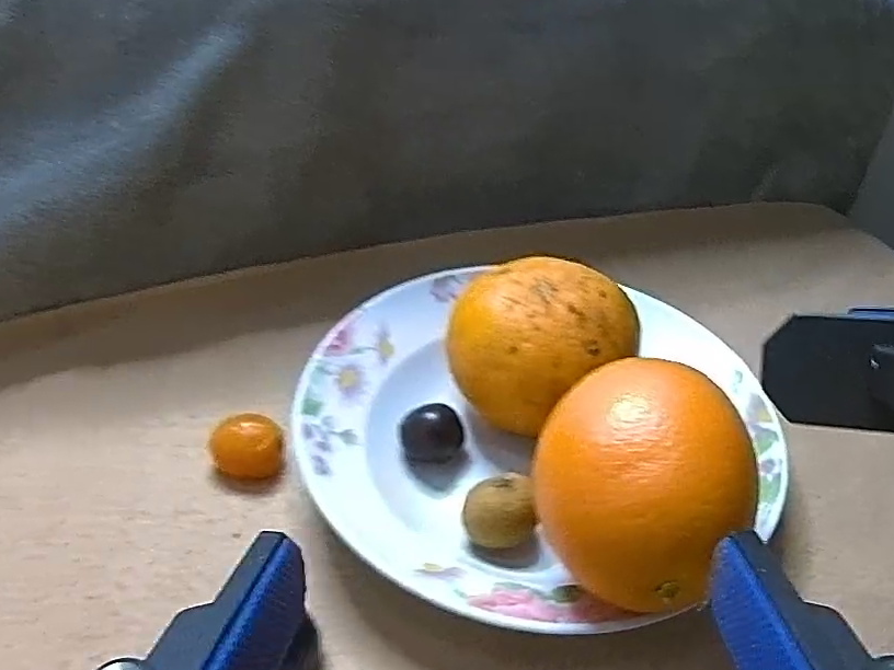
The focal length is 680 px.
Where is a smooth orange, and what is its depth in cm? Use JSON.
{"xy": [638, 485], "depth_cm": 15.8}
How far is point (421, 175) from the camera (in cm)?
31.1
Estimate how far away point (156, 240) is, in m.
0.26
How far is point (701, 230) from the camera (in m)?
0.39
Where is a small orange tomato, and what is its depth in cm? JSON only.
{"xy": [245, 447], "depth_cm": 22.5}
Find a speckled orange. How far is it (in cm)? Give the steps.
Position in the image: (539, 337)
Edges: (462, 394), (604, 275)
Apparent size = √((604 - 462)² + (394 - 275)²) = 185 px
True size ≈ 6.8 cm
Distance from the camera = focal length × true size / apparent size = 680 × 6.8 / 185 = 25.0 cm
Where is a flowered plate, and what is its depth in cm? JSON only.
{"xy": [347, 469], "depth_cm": 21.7}
